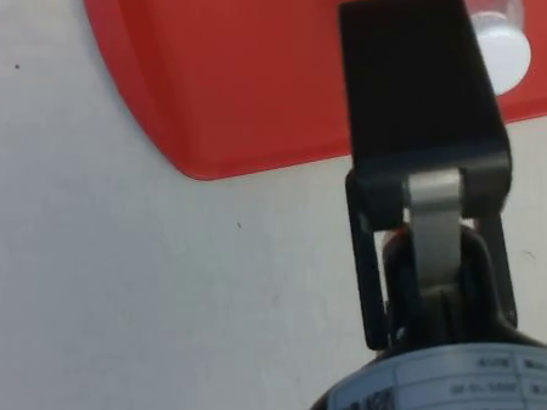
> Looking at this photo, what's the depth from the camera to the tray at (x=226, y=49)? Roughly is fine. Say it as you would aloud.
fifty-five centimetres
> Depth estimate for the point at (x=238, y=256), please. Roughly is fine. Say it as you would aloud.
sixty-four centimetres
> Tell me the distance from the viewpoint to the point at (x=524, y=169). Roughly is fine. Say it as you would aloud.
sixty centimetres
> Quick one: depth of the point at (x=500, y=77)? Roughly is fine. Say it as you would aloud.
thirty-four centimetres
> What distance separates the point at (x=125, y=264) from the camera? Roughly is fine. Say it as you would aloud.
sixty-four centimetres
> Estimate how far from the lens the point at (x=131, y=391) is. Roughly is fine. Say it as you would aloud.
seventy-one centimetres
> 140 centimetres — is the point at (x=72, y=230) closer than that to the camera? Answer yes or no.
yes
